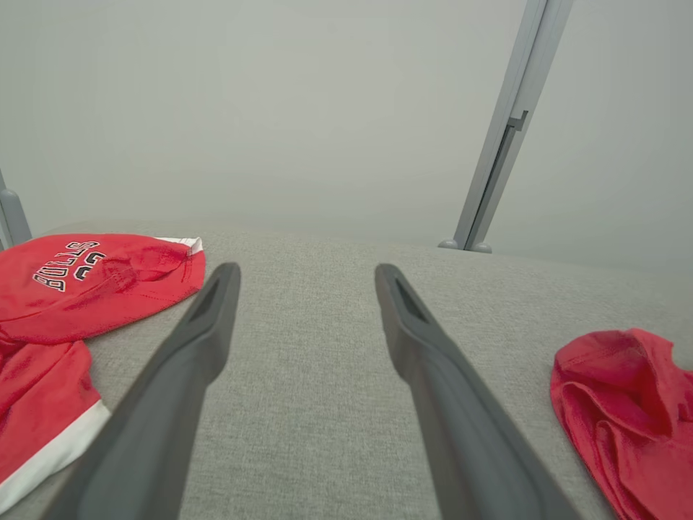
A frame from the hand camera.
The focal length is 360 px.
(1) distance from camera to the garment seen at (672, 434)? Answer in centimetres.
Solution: That's 20.8 centimetres.
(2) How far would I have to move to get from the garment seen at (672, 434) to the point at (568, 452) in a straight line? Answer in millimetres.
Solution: Best guess: 58 millimetres.
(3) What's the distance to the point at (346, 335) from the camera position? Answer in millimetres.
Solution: Close to 275 millimetres.
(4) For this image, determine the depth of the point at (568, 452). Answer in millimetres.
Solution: I'd estimate 216 millimetres.
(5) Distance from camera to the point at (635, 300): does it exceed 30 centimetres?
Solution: Yes
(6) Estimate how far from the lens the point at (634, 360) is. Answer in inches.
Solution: Approximately 8.7 inches.
